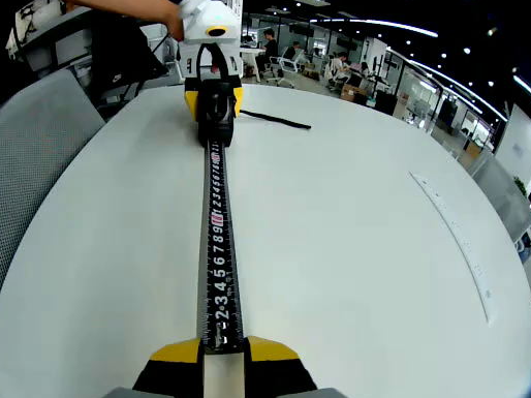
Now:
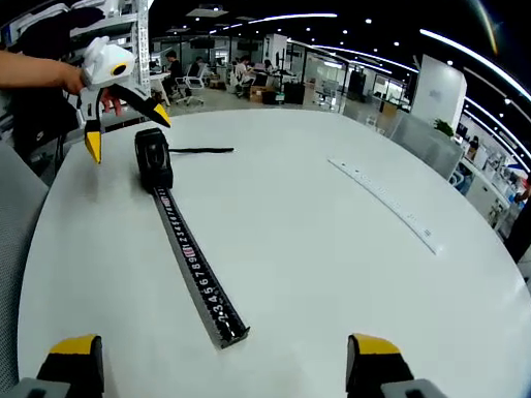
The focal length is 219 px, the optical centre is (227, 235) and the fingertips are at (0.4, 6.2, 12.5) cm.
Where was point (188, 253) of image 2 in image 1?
[216, 221]
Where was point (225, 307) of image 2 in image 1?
[231, 302]
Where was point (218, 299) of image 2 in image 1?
[227, 288]
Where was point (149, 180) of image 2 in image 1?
[205, 131]
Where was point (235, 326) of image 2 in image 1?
[232, 332]
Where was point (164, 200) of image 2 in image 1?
[215, 156]
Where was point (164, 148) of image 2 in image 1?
[229, 101]
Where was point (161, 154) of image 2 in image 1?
[224, 106]
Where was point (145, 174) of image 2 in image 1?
[202, 124]
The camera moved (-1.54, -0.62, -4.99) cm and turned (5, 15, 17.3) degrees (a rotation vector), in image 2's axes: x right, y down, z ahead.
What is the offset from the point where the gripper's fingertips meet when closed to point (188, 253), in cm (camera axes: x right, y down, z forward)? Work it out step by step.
Match in image 1: (216, 221)
Lens distortion: small
With the camera's turn undone = (216, 221) rotated by (-5, -15, -17.3) degrees = (156, 253)
Shift in x = 156 - 188 = -32 px
Pixels from centre = 156 - 227 = -71 px
Depth = (focal length · move right - pixels from centre · move ahead) / shift = (219 · (-1.54) - (-71) · (-4.99)) / (-32) = (-337.26 - 354.29) / (-32) = -691.55 / (-32) = 21.6 cm
Right of the camera = (x - centre x) · depth / focal length = (188 - 227) · 21.6 / 219 = -3.8 cm
Down from the camera = (y - centre y) · depth / focal length = (253 - 235) · 21.6 / 219 = 1.8 cm
Offset = (right, down, depth) - fingertips = (-3.8, 1.8, 21.6) - (0.4, 6.2, 12.5) = (-4.2, -4.4, 9.1) cm
Is that point where the fingertips would close? no
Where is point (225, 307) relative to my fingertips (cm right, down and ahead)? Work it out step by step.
Match in image 1: (231, 302)
Lens distortion: small
With the camera's turn undone = (231, 302) rotated by (-5, -15, -17.3) degrees = (197, 329)
Shift in x = 197 - 225 = -28 px
Pixels from centre = 197 - 227 = -30 px
Depth = (focal length · move right - pixels from centre · move ahead) / shift = (219 · (-1.54) - (-30) · (-4.99)) / (-28) = (-337.26 - 149.7) / (-28) = -486.96 / (-28) = 17.4 cm
Right of the camera ≈ -0.1 cm
Down from the camera ≈ 6.0 cm
Offset = (right, down, depth) - fingertips = (-0.1, 6.0, 17.4) - (0.4, 6.2, 12.5) = (-0.5, -0.2, 4.9) cm
Is that point where the fingertips would close? no
